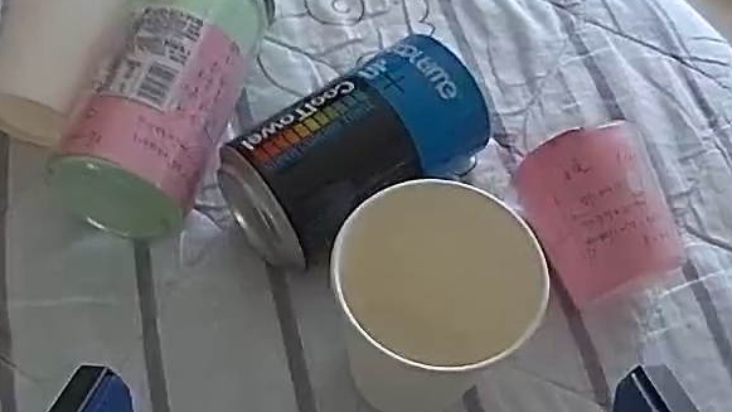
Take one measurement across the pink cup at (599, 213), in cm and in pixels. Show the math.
Real size ~ 7.6 cm
Endpoints: (560, 132), (639, 293)
Apparent size = sqrt((639 - 560)**2 + (293 - 132)**2) = 179 px
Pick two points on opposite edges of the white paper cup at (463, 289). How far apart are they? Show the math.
Real size ~ 7.4 cm
Endpoints: (342, 317), (549, 270)
Apparent size = sqrt((549 - 342)**2 + (317 - 270)**2) = 212 px
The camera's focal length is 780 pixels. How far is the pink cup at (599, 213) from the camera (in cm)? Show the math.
Depth = focal length * real size / apparent size = 780 * 7.6 / 179 = 33.1 cm
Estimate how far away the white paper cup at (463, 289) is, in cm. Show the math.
Depth = focal length * real size / apparent size = 780 * 7.4 / 212 = 27.2 cm
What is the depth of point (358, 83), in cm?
33.5
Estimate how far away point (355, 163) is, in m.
0.32
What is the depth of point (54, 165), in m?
0.31
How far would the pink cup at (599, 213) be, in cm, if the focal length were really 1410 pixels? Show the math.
Depth = focal length * real size / apparent size = 1410 * 7.6 / 179 = 59.9 cm
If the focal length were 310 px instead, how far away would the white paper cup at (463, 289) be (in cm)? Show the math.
Depth = focal length * real size / apparent size = 310 * 7.4 / 212 = 10.8 cm
